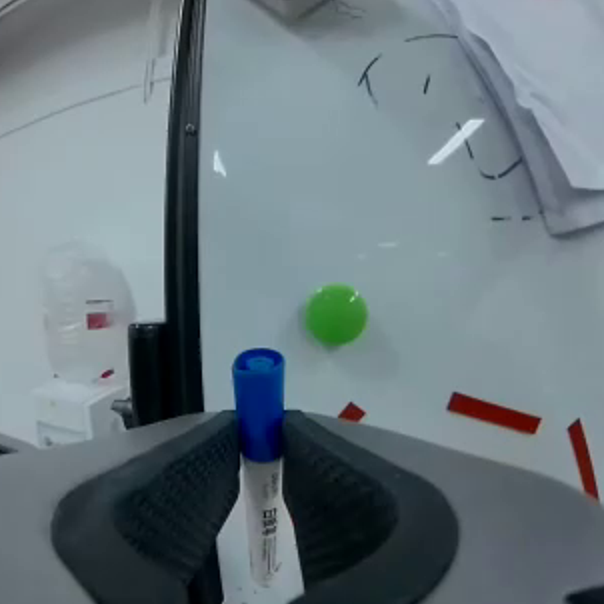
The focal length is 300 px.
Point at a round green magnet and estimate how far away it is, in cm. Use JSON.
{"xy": [339, 315], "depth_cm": 13.9}
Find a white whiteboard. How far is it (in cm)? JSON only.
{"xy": [459, 253], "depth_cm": 14.2}
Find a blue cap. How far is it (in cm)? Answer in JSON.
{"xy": [259, 405], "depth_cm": 9.9}
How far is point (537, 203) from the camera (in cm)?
13.6
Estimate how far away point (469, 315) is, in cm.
13.8
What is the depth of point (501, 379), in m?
0.131
